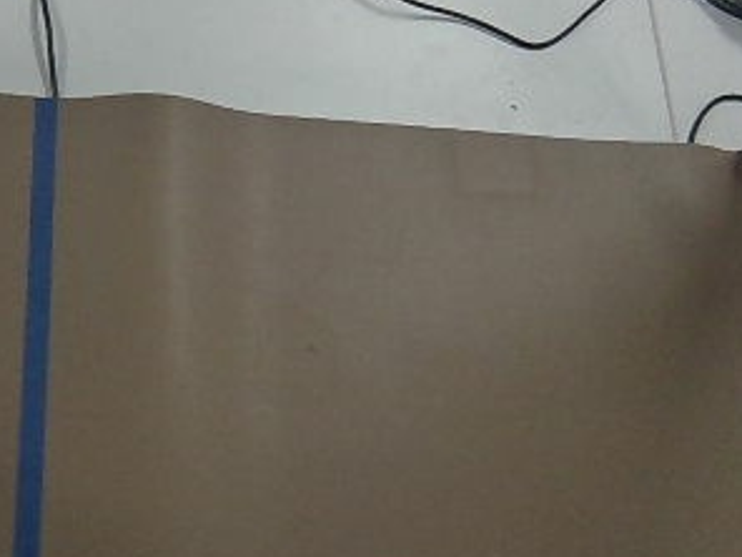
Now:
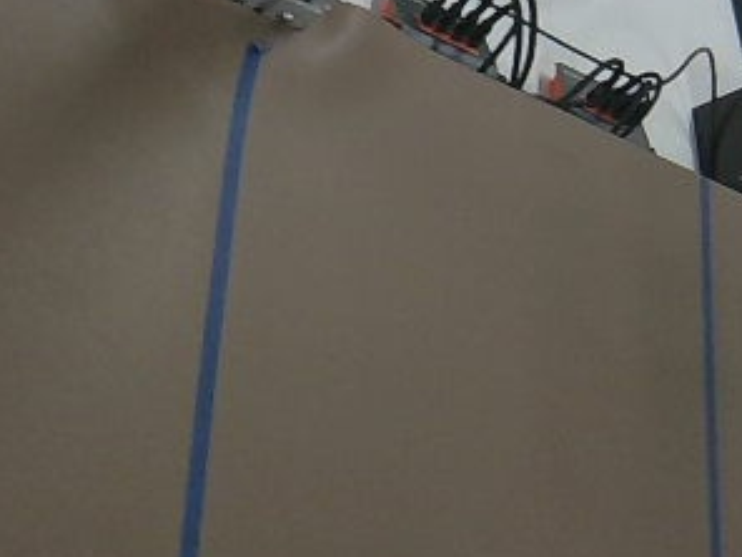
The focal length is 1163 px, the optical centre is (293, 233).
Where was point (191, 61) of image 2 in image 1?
out of view
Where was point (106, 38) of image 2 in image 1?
[680, 288]
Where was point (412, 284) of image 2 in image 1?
out of view
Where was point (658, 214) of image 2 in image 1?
out of view
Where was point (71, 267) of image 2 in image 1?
[729, 544]
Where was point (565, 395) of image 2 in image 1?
out of view
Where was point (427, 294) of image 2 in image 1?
out of view
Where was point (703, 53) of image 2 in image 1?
out of view
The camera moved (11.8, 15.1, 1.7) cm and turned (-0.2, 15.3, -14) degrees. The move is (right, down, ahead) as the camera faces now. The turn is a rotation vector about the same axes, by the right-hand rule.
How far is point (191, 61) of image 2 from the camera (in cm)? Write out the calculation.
Match in image 1: out of view, so can't triangulate
Estimated depth ≈ 61.7 cm
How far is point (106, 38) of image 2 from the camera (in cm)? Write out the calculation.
Match in image 1: (680, 288)
Lens distortion: small
Without the rotation = (680, 288) rotated by (0.2, -15.3, 14) degrees = (336, 332)
Disparity in y = 332 - 38 = 294 px
Pixels from centre = 332 - 233 = 99 px
Depth = (focal length * move down - pixels from centre * move ahead) / disparity = (1163 * 15.1 - 99 * 1.7) / 294 = (17561.3 - 168.3) / 294 = 17393 / 294 = 59.2 cm
